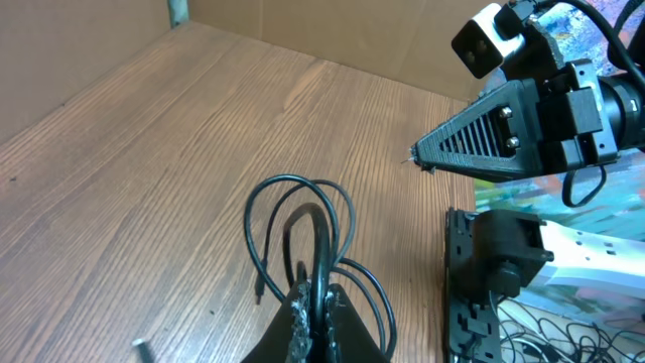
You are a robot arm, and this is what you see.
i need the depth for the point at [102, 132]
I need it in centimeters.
58.5 cm.
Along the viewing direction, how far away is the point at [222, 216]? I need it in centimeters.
51.4 cm.
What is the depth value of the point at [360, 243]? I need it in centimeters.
52.4 cm.
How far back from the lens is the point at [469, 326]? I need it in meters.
0.431 m.
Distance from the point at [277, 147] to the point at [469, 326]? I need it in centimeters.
43.3 cm.
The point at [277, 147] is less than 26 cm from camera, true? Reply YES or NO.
NO.
